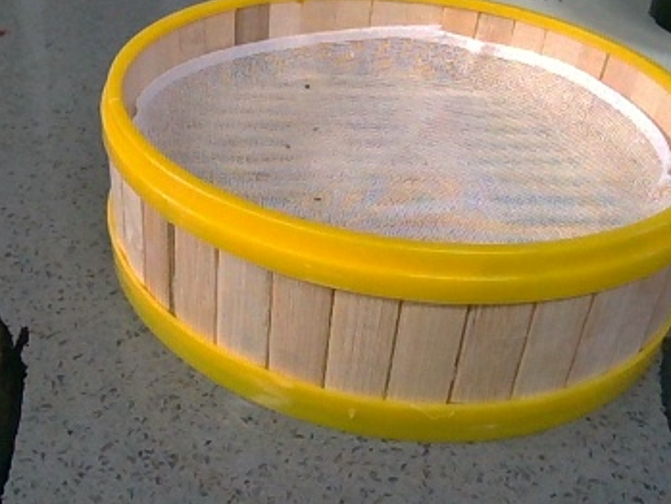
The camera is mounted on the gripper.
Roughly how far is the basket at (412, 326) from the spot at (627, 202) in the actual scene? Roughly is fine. 13 centimeters.
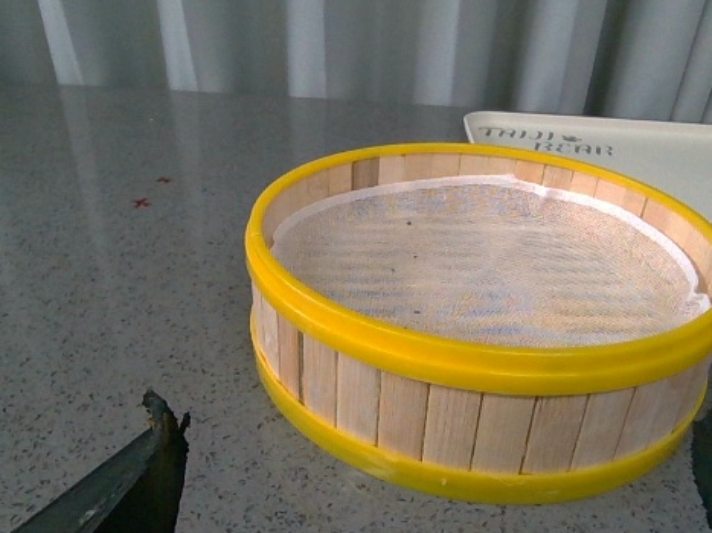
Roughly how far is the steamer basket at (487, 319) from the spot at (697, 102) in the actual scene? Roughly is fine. 59 centimeters.
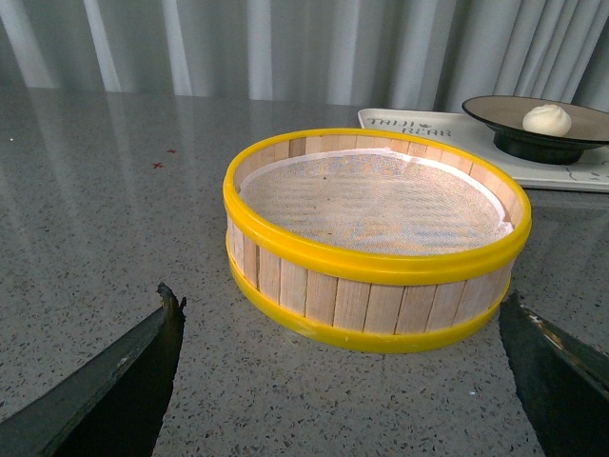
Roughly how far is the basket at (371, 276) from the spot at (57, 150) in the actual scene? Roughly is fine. 46 centimeters.
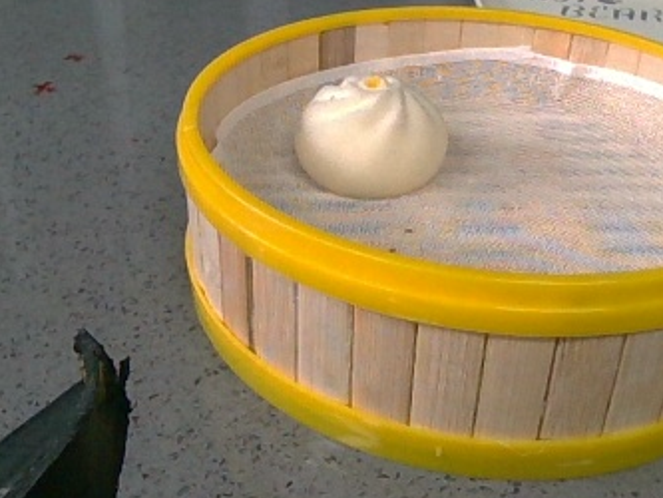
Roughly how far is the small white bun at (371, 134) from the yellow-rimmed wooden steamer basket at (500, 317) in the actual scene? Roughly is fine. 11 centimeters.
